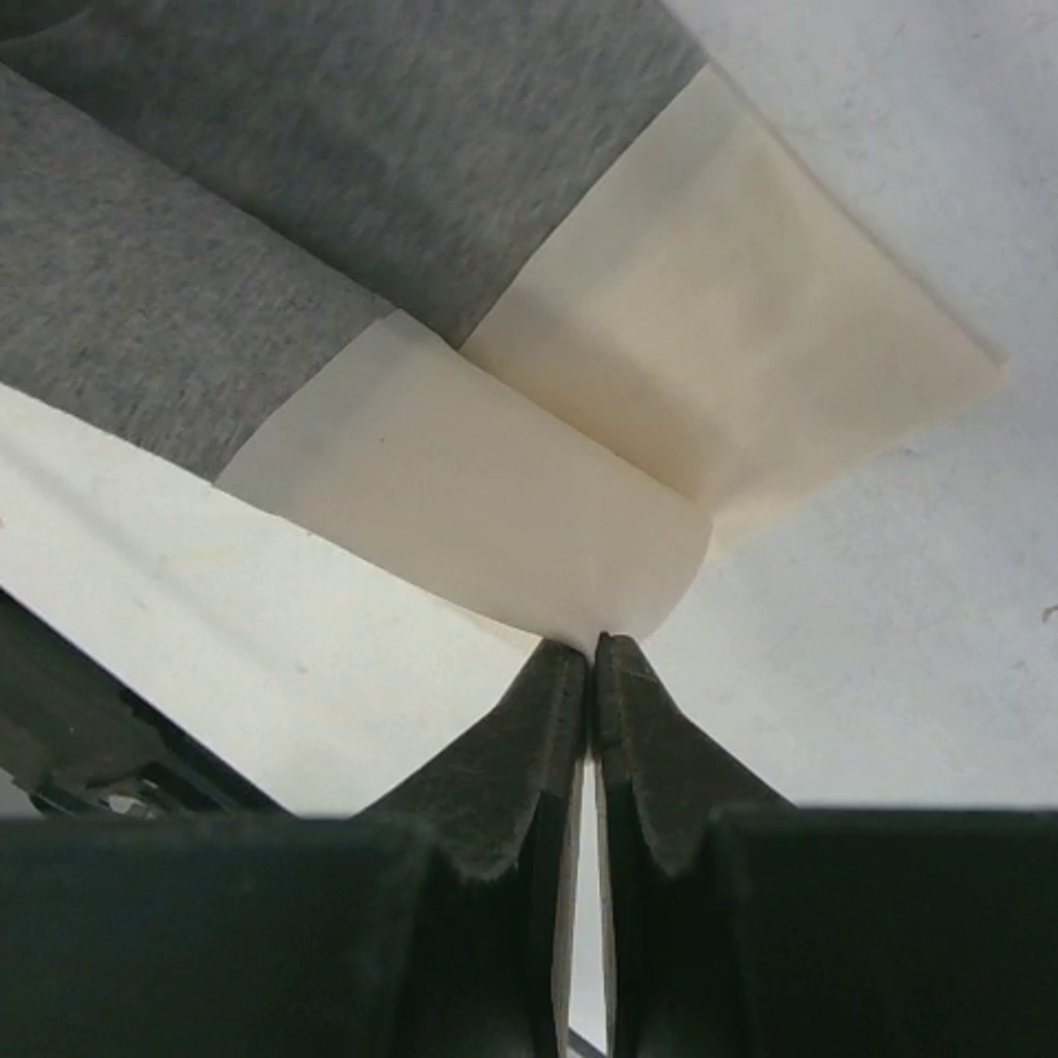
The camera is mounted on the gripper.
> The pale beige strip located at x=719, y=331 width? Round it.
About 7 cm, judging by the image.
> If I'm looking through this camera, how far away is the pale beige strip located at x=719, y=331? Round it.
Roughly 17 cm.
